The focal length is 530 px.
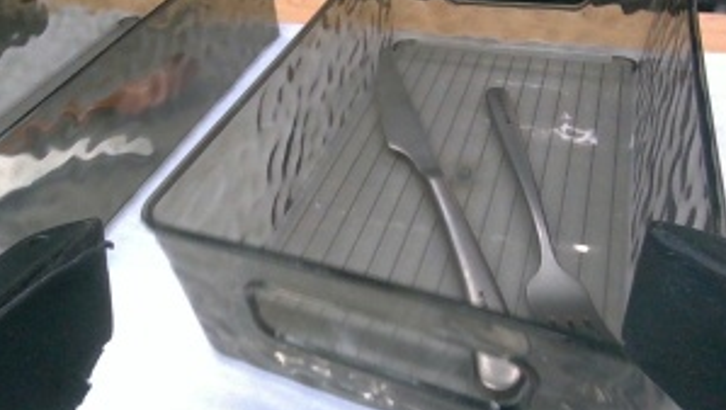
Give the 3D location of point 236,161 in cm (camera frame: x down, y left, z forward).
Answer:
(-1.7, 5.0, 20.3)

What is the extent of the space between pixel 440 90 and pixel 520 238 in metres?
0.121

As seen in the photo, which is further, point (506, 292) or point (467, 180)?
point (467, 180)

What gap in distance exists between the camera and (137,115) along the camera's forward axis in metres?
0.259

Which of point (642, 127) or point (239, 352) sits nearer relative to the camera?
point (239, 352)

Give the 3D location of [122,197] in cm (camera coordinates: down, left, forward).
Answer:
(-0.4, 12.3, 26.0)

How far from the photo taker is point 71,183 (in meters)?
0.225

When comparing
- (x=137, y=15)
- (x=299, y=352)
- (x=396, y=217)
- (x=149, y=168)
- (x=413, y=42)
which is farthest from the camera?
(x=137, y=15)

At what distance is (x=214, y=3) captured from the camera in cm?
30.6

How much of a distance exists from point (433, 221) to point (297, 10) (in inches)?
11.51

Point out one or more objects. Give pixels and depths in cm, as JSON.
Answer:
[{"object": "fork", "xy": [554, 289], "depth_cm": 21.7}, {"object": "metal knife", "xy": [423, 175], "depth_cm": 26.9}]

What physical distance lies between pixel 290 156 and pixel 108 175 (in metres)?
0.090

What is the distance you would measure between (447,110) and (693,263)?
0.239m

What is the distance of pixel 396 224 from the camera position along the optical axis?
24.6cm

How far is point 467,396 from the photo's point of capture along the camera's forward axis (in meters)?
0.158

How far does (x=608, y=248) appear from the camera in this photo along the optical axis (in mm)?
233

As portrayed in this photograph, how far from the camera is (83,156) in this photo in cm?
22.9

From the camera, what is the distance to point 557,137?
0.286 m
